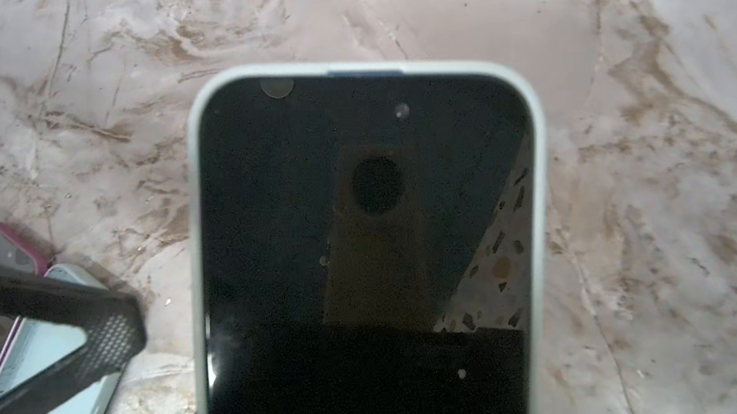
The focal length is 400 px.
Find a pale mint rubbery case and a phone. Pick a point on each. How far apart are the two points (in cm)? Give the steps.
Pale mint rubbery case: pixel (535, 233), depth ~ 8.1 cm
Phone: pixel (365, 265), depth ~ 8.7 cm
Gap in the image plane ~ 3.5 cm
Depth gap = 8.7 - 8.1 = 0.6 cm
Total distance = sqrt(gap in the image plane**2 + depth gap**2) = sqrt(3.5**2 + 0.6**2) = 3.6 cm
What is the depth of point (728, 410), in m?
0.151
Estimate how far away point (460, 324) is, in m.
0.084
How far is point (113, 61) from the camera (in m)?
0.264
